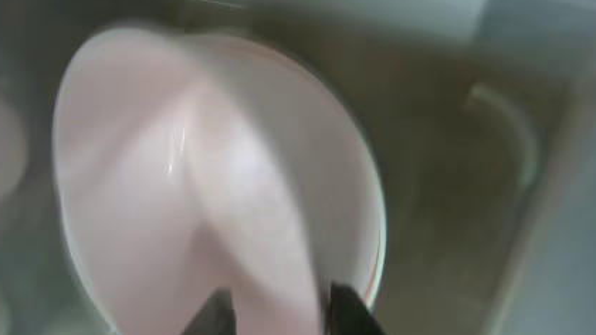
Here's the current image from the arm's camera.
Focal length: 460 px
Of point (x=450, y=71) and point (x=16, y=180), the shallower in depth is point (x=450, y=71).
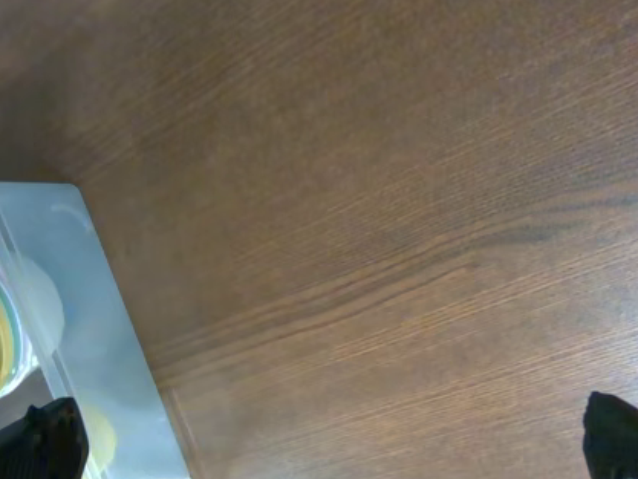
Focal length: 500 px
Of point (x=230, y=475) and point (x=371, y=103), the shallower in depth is point (x=371, y=103).
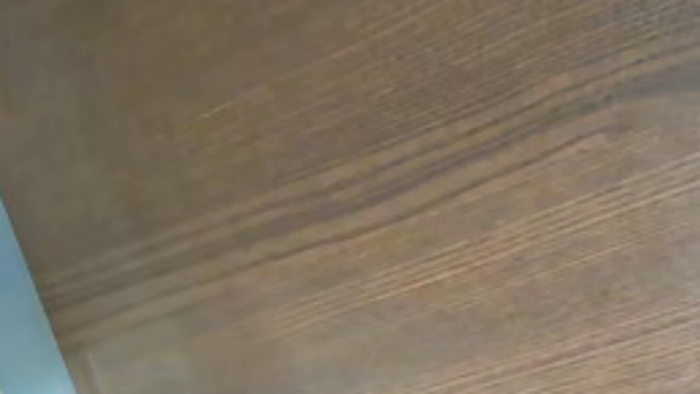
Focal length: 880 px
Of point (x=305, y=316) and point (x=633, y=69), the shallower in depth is point (x=633, y=69).
